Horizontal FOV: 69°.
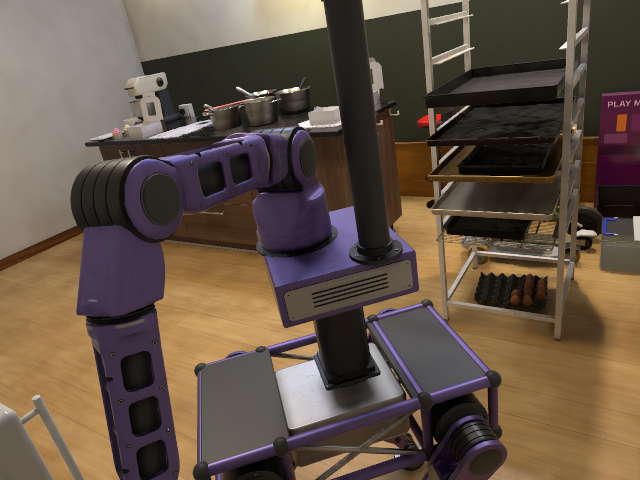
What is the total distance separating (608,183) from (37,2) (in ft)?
13.856

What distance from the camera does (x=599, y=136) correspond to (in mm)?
2639

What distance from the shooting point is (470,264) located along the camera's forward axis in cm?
228.7

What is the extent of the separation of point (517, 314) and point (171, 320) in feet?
5.480

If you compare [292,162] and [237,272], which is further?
[237,272]

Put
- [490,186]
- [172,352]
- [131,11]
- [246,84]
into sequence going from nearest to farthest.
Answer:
1. [490,186]
2. [172,352]
3. [246,84]
4. [131,11]

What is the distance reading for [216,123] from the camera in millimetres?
2745

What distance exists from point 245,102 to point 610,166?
2.123 metres

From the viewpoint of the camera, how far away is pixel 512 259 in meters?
2.429

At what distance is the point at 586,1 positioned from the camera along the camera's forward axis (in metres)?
1.701

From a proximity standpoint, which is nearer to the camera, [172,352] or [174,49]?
[172,352]

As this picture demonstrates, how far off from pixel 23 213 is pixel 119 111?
124.0 cm

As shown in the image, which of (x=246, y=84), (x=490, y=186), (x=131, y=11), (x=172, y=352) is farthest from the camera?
(x=131, y=11)

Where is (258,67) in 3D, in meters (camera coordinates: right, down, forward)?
(-0.492, -1.379, 3.745)

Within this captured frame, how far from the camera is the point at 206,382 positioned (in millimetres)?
1064

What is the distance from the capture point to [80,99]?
12.950 feet

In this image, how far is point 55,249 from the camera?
377.5 cm

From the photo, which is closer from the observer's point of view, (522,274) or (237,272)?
(522,274)

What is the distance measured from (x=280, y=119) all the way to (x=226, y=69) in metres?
1.457

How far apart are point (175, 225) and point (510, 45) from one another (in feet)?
9.266

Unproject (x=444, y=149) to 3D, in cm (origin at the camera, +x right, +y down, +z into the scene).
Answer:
(85.7, -62.3, 322.5)

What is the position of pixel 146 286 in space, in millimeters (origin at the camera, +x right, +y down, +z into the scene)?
(-181, 48, 488)

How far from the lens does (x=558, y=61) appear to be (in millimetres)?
1829
